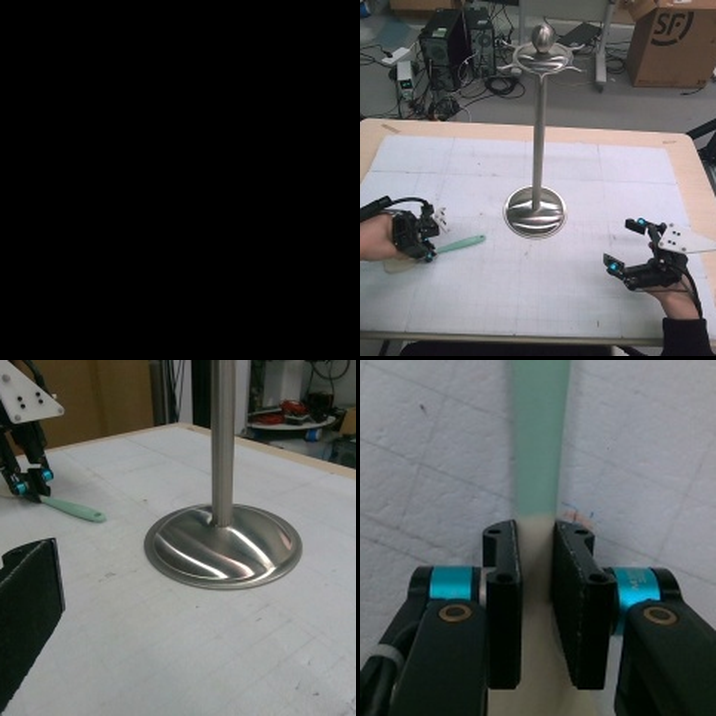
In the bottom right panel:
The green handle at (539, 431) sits 4.1 inches from the camera.
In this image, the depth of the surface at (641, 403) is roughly 4.1 inches.
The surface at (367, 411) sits 4.0 inches from the camera.
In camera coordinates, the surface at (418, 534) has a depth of 4.2 inches.
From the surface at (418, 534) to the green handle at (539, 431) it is 1.8 inches.
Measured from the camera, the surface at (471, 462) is 4.1 inches away.
